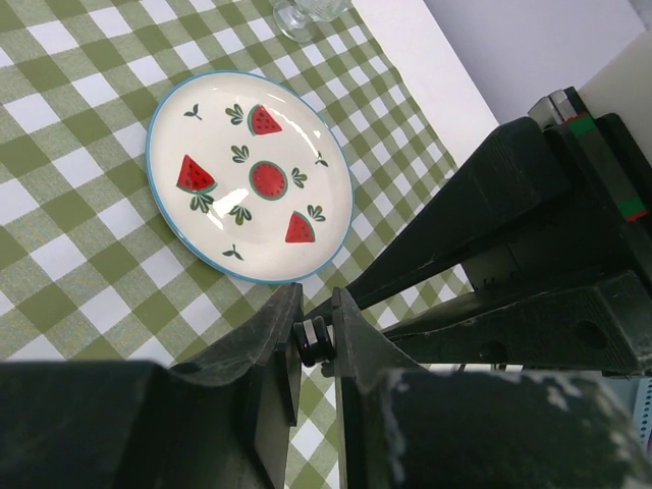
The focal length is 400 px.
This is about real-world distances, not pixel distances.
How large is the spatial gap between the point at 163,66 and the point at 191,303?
21.3cm

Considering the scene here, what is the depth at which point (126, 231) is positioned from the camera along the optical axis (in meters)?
0.302

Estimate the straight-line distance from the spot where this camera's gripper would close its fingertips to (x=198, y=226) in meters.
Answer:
0.209

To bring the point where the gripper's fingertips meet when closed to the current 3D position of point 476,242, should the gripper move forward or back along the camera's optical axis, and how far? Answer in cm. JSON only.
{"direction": "back", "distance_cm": 2.7}

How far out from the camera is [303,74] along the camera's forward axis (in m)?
0.454

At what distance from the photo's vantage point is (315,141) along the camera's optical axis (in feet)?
1.393

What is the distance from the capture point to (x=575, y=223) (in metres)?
0.106

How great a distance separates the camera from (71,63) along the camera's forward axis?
30.9 cm

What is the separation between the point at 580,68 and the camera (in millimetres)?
627

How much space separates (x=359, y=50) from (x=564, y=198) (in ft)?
1.611

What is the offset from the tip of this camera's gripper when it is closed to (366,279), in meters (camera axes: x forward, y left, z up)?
(0.002, -0.018, 0.004)

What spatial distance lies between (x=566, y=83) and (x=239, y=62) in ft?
1.790

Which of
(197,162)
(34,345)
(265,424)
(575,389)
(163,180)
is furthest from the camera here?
(197,162)

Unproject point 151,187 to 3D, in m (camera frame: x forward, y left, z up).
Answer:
(0.301, 0.136, 0.046)

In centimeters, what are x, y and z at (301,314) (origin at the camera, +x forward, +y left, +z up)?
(12.9, 0.9, -2.1)

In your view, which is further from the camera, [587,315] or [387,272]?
[387,272]

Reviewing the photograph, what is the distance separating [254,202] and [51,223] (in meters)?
0.156

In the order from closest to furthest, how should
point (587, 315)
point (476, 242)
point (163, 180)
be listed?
point (587, 315) → point (476, 242) → point (163, 180)

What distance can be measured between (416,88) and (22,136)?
48.4cm

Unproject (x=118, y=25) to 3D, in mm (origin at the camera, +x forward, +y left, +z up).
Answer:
(339, 182, 191)

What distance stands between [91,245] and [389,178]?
334 millimetres

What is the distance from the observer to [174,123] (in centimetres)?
33.6

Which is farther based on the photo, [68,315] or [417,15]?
[417,15]

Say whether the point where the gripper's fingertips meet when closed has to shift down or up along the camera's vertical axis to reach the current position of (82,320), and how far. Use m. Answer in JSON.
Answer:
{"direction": "down", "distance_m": 0.033}

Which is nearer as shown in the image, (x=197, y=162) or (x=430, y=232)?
(x=430, y=232)

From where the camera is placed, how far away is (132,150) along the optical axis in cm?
32.0

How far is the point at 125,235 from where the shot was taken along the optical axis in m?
0.301
